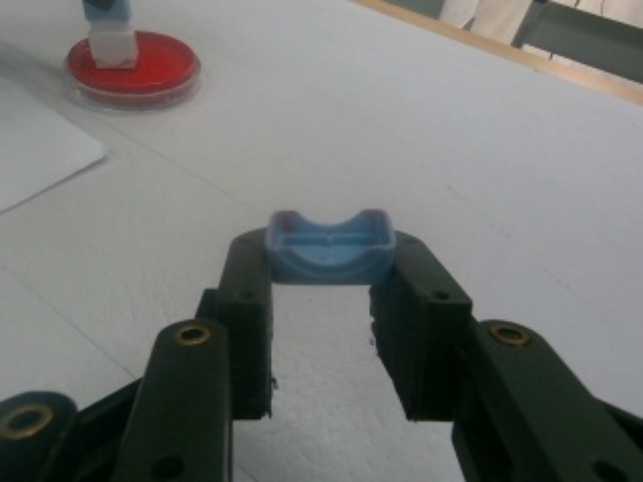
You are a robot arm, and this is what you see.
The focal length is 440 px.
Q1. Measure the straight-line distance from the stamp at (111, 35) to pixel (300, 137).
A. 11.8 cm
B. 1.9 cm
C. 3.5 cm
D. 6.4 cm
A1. A.

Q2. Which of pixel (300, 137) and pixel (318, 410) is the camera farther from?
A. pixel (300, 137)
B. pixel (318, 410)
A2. A.

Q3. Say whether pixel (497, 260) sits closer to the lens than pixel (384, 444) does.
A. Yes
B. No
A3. B.

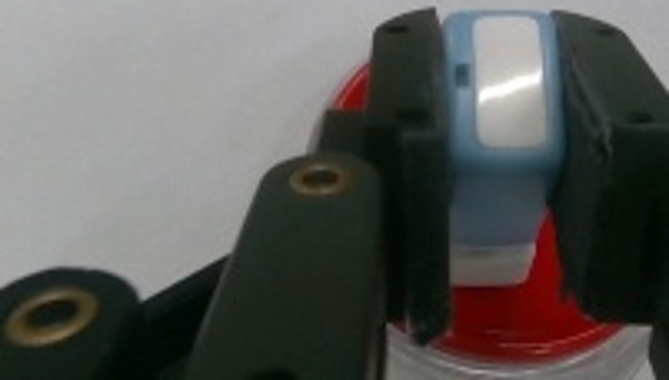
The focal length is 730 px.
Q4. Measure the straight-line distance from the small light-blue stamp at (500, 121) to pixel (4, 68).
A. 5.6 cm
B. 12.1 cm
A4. B.

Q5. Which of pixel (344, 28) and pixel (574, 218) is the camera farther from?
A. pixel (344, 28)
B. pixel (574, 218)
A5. A.

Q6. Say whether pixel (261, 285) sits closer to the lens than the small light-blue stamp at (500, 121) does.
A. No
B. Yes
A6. B.

